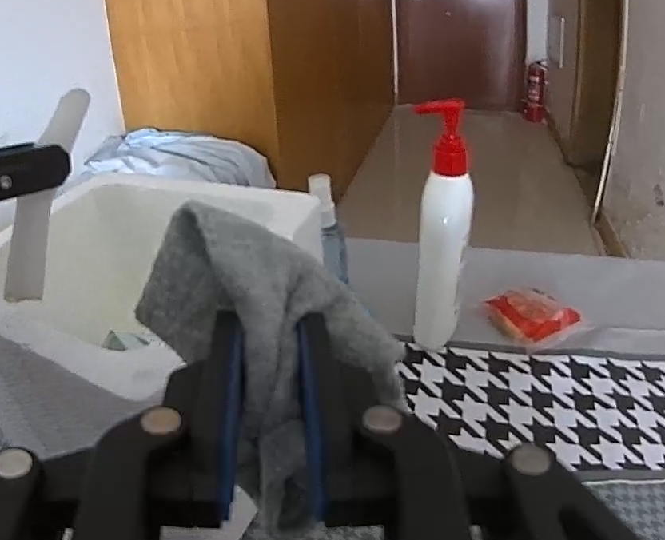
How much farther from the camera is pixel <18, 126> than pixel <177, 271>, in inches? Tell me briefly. 39.3 inches.
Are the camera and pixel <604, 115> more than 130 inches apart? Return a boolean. False
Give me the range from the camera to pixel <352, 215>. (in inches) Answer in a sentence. It's about 88.1 inches away.
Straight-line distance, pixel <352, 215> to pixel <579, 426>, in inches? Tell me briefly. Roughly 76.8 inches in a straight line.
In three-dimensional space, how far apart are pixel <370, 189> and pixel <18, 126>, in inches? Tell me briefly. About 67.8 inches, straight-line.
